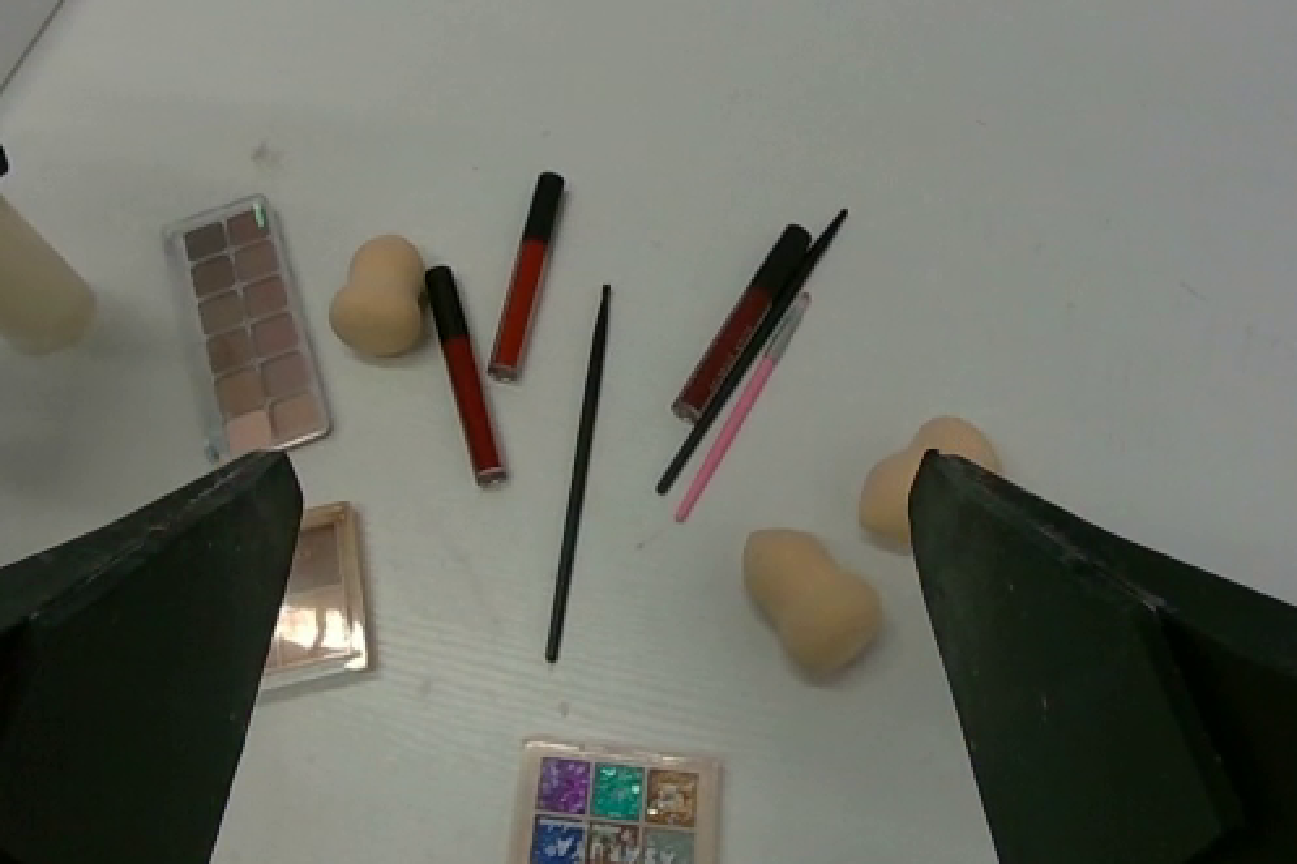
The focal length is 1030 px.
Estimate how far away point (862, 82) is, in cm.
50.7
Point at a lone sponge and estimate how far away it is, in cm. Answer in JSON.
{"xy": [379, 296], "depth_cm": 42.8}
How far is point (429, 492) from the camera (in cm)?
41.9
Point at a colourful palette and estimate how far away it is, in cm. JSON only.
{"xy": [609, 852], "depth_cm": 34.8}
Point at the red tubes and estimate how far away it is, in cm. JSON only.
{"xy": [525, 272], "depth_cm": 45.5}
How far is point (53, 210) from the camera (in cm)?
49.9
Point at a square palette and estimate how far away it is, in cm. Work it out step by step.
Location: (314, 596)
Edges: (317, 507), (317, 679)
Apparent span = 679 - 507 = 172 px
Physical span ≈ 6.6 cm
Depth = focal length × physical span / apparent span = 1030 × 6.6 / 172 = 39.5 cm
